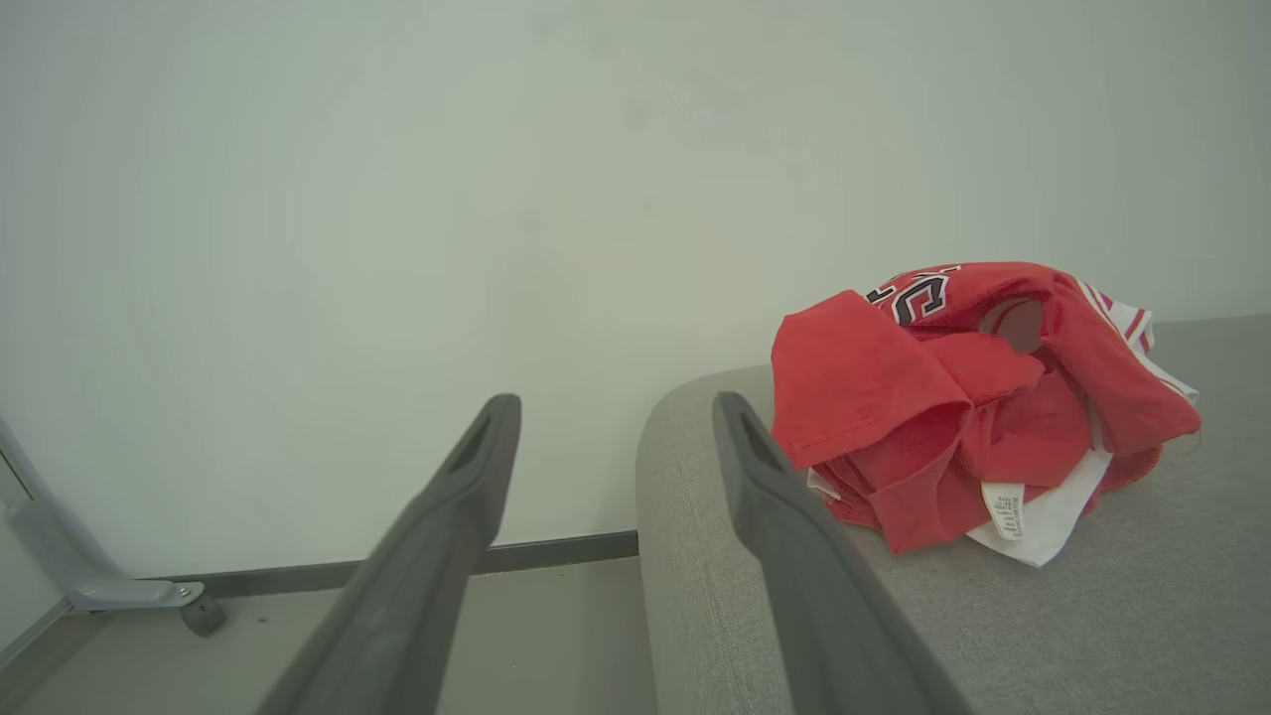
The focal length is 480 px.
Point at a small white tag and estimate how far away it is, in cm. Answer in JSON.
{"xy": [1005, 500], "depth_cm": 25.5}
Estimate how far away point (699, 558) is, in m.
0.339
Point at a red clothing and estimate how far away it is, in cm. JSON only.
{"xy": [873, 397], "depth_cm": 27.1}
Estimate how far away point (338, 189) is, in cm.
52.8
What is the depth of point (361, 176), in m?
0.524
